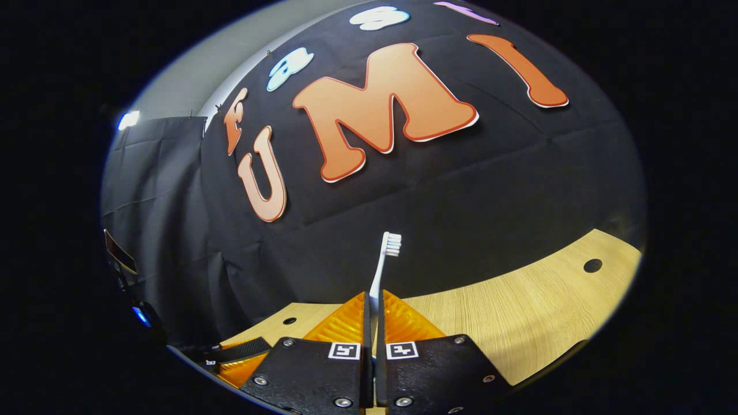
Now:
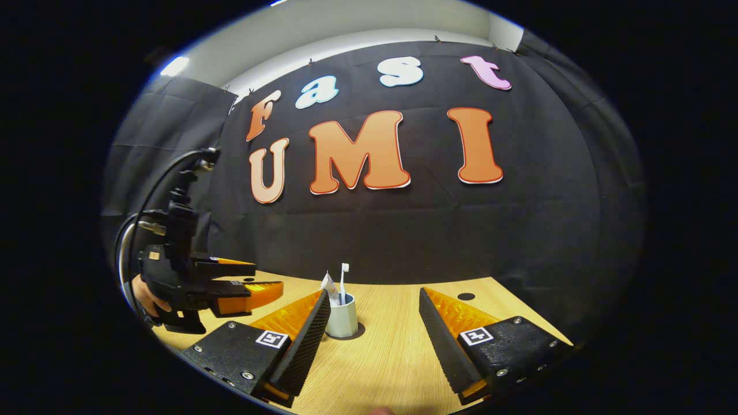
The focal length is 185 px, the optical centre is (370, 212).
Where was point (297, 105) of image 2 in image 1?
[269, 88]
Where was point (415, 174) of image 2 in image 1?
[480, 104]
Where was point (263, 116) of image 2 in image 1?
[237, 120]
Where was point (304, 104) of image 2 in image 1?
[277, 83]
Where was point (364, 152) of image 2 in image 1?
[385, 94]
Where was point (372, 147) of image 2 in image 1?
[395, 83]
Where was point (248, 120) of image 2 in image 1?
[224, 133]
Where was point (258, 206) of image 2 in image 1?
[267, 227]
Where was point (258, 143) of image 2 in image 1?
[241, 150]
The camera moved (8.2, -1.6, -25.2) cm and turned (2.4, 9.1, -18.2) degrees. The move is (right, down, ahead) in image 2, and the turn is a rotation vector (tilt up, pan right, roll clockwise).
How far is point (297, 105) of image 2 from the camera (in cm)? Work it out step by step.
In image 1: (269, 88)
Lens distortion: too large to triangulate
Estimated depth: about 65.5 cm
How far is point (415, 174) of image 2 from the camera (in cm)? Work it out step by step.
In image 1: (480, 104)
Lens distortion: too large to triangulate
Estimated depth: about 53.2 cm
